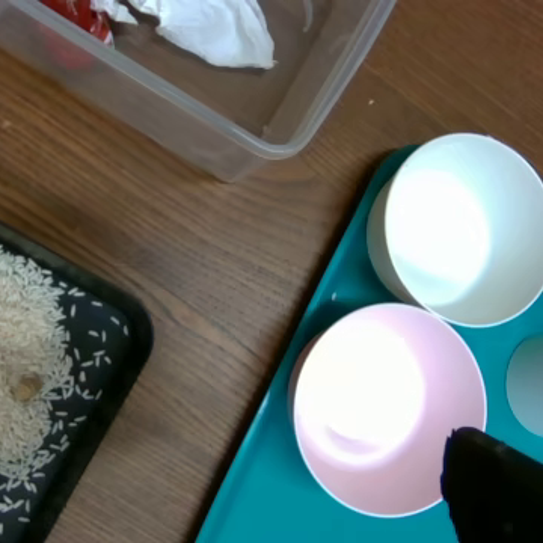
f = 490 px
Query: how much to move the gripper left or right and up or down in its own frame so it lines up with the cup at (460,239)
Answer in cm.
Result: 17.6 right, 5.9 down
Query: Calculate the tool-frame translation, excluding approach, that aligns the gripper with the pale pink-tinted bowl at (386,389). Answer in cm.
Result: 11.5 right, 14.0 down
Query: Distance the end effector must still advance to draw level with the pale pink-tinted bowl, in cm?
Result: 18.7
